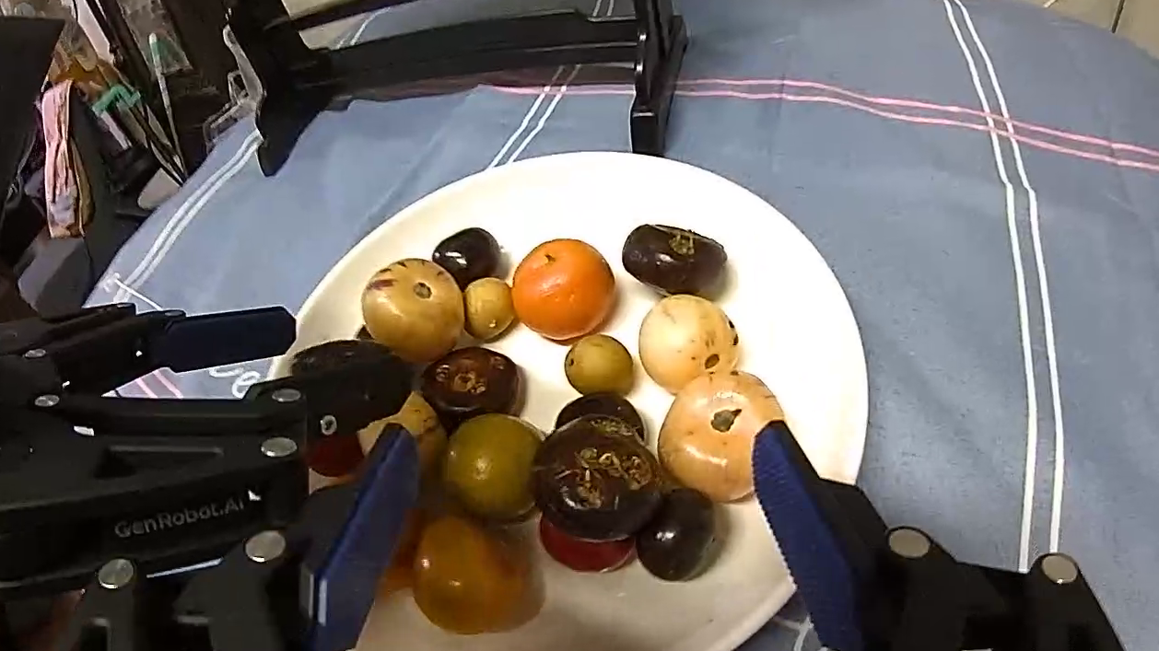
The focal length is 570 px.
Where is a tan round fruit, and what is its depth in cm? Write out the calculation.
Pixel: (685, 337)
Endpoints: (639, 357), (731, 321)
Span in pixels = sqrt((731 - 639)^2 + (357 - 321)^2) = 99 px
Real span: about 3.7 cm
Distance = focal length * real span / span in pixels = 570 * 3.7 / 99 = 21.3 cm
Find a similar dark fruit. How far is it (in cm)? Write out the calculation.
Pixel: (665, 259)
Endpoints: (623, 249), (723, 272)
Span in pixels = sqrt((723 - 623)^2 + (272 - 249)^2) = 103 px
Real span: about 4.3 cm
Distance = focal length * real span / span in pixels = 570 * 4.3 / 103 = 23.8 cm
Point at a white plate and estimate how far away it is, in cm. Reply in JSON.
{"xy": [619, 636], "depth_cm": 16.1}
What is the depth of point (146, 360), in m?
0.14
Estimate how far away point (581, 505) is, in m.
0.15
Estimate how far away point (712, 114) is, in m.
0.34
